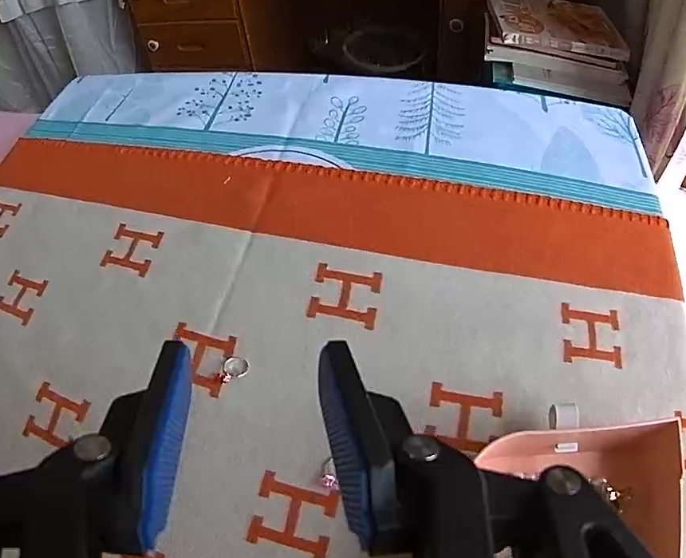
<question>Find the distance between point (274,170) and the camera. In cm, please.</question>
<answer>40 centimetres</answer>
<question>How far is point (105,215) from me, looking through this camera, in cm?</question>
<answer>38 centimetres</answer>
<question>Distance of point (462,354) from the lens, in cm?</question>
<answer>30 centimetres</answer>
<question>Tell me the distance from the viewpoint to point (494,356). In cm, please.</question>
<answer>30 centimetres</answer>
